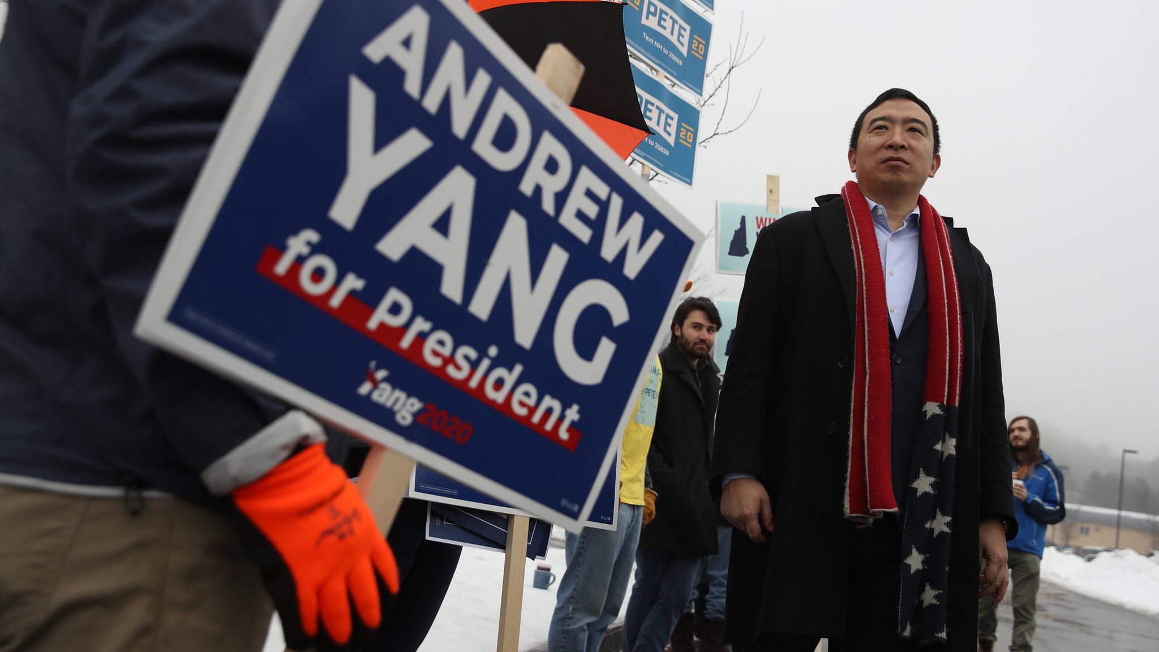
Prompt: Verify: width of the american flag scarf near 932,421 > 10 centimetres? True or false?
Response: True.

Prompt: Figure out whether the blue campaign sign near 481,500 or the black wool overcoat near 815,428 is nearer the camera.
Response: The black wool overcoat.

Prompt: need width of the black wool overcoat near 815,428
Spell it out.
Response: Sixty-two centimetres.

Prompt: From this vantage point, how far off is the pete 20 sign near 666,129? Spell it out.
Response: Four hundred twenty-nine centimetres.

Prompt: Say the depth of the american flag scarf near 932,421. Spell it out.
Response: Two hundred centimetres.

